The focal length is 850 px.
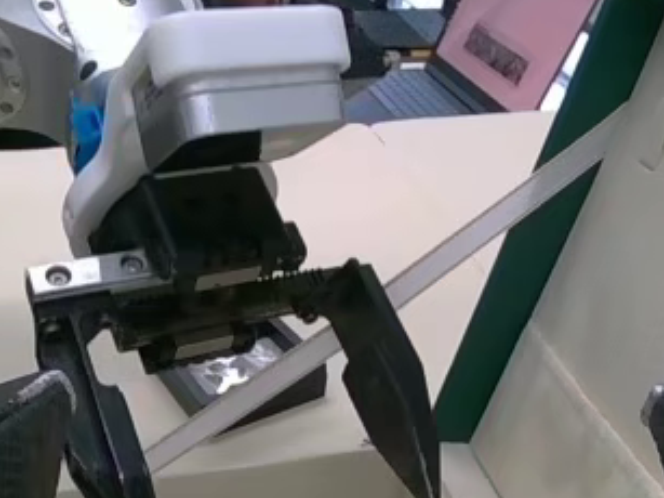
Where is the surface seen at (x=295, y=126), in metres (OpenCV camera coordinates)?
(-0.008, -0.027, 0.195)

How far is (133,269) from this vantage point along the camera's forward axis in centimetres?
22.9

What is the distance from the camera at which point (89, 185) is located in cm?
23.9

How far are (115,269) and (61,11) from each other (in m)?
0.096

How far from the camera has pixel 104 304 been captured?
0.744 feet

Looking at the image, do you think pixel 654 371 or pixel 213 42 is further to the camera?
pixel 654 371

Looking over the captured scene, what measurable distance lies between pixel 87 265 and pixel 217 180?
4.2cm

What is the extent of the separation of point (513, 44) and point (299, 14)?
3.325 ft

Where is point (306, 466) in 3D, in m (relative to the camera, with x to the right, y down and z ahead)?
(-0.010, 0.082, 0.311)

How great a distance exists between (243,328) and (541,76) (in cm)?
89.6

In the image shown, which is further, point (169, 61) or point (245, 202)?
point (245, 202)

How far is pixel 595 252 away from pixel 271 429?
0.187 meters

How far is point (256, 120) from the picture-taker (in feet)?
0.619

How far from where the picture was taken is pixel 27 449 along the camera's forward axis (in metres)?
0.083

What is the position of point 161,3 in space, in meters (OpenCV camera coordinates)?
(-0.056, -0.080, 0.283)

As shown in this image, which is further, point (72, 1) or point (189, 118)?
point (72, 1)

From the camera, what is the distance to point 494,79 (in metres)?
1.174

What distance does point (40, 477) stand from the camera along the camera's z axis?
0.283 ft

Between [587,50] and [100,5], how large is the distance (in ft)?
0.514

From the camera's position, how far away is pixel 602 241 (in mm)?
277

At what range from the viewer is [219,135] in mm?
189
